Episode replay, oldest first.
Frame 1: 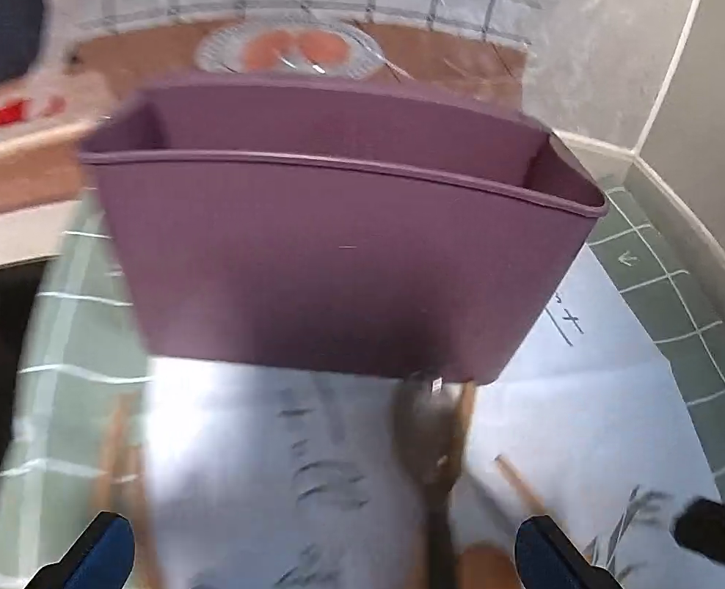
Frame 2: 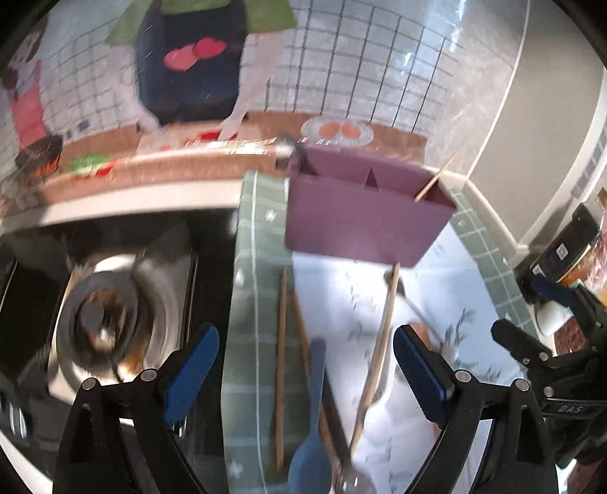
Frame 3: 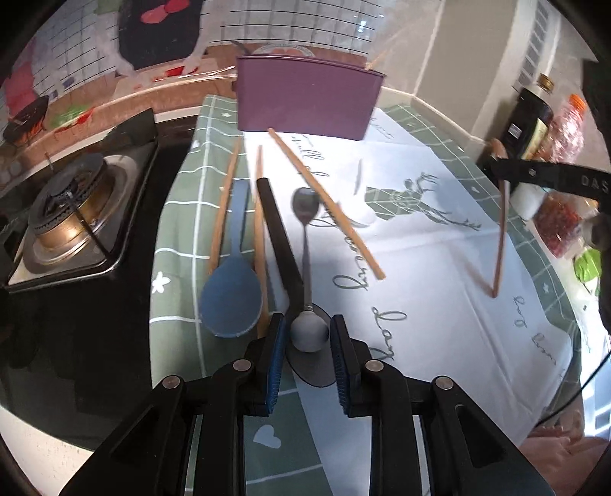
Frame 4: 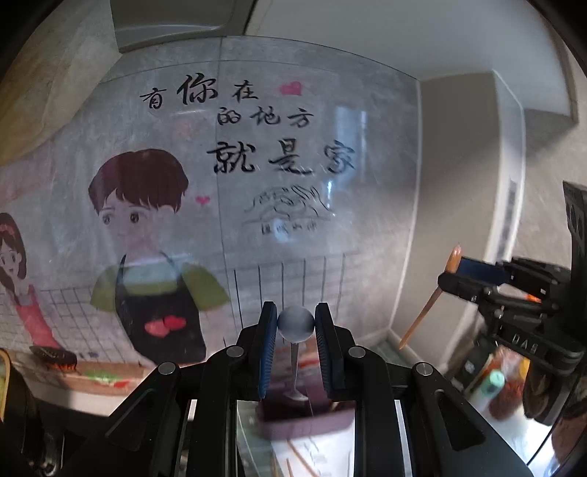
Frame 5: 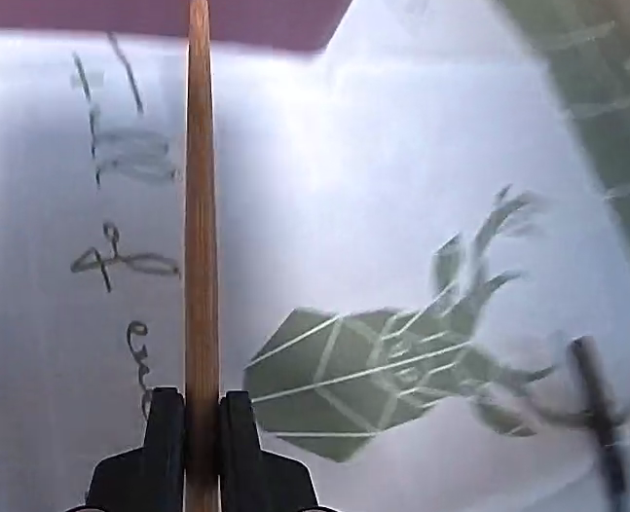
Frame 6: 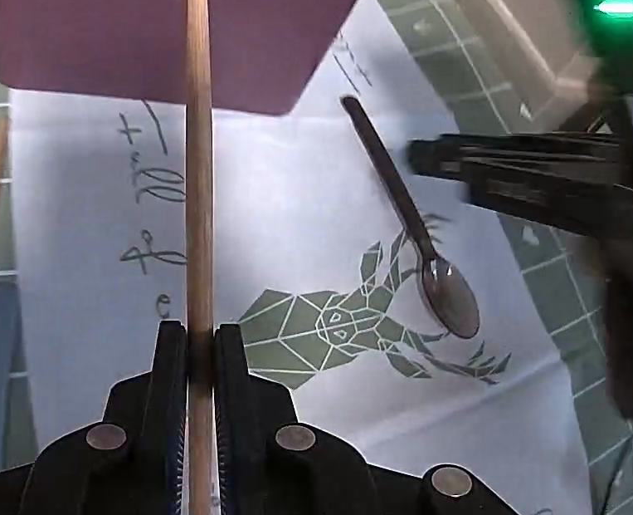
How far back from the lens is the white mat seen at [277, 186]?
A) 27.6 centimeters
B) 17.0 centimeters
A
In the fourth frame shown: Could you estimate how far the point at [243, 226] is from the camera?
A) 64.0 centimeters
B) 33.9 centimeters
B
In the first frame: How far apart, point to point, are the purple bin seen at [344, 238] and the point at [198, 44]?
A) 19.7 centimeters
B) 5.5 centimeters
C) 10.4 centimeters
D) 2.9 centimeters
A
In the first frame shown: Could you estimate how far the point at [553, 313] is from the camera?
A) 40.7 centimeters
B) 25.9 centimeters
B
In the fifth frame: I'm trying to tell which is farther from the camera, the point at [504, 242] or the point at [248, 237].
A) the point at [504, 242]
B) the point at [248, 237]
A
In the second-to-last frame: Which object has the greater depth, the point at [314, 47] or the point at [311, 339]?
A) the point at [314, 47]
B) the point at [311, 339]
A
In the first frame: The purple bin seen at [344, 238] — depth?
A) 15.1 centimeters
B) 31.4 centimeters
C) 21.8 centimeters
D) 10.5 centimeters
A
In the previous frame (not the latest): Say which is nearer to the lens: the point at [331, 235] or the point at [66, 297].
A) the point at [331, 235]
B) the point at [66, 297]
B
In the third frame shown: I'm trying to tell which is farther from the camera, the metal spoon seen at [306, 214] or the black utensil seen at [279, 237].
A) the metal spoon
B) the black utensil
A
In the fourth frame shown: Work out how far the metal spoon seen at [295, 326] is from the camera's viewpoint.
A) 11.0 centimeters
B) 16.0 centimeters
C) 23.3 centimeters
A
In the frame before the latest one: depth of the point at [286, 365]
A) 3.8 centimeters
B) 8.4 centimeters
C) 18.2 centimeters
C
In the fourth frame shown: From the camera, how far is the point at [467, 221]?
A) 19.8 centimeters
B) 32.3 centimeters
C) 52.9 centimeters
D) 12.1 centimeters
B
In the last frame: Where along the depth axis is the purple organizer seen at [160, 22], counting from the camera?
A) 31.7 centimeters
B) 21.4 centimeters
B
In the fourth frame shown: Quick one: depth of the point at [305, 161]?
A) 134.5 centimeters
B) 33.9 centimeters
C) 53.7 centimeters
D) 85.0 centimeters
B
